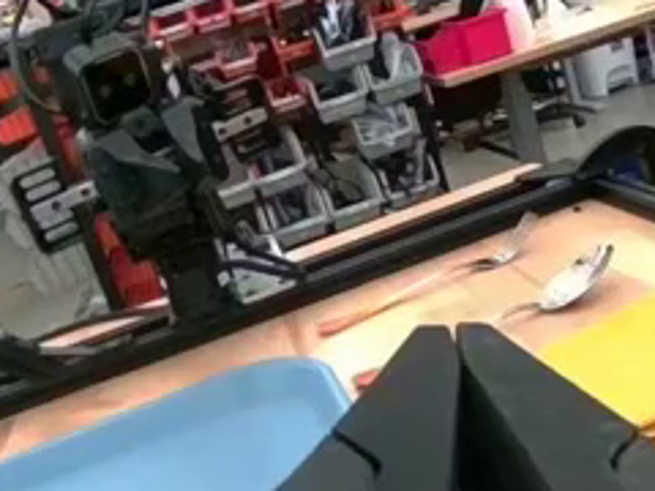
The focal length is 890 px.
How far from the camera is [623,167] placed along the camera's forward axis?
793mm

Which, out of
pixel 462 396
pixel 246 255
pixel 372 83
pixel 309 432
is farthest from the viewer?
pixel 372 83

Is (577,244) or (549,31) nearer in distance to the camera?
(577,244)

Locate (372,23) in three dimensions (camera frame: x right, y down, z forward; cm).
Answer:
(12.1, -58.3, 228.8)

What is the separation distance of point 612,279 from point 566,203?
191 mm

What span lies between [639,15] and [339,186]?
3.124ft

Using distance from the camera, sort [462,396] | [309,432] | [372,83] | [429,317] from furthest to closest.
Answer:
[372,83] > [429,317] > [309,432] > [462,396]

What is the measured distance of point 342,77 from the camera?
91.88 inches

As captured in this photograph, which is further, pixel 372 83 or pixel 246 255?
pixel 372 83

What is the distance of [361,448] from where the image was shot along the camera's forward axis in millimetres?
72

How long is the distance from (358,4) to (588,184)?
160.7cm

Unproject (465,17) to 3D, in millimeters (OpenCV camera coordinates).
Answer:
(392, -645, 2457)

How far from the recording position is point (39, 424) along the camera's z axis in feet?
2.322

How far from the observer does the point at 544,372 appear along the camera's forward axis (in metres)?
0.089

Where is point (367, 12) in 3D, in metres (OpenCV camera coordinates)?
(0.106, -0.612, 2.286)

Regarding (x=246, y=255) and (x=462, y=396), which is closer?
(x=462, y=396)

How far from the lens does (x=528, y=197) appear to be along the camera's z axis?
800 millimetres

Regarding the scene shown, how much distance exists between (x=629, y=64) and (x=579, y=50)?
216.6 centimetres

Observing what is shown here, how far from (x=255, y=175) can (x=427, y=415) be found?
2.371 metres

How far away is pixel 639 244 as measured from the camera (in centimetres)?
65.4

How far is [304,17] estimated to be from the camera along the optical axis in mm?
2322

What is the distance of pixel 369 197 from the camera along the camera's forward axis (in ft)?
7.994

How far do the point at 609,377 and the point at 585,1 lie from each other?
2.663 m
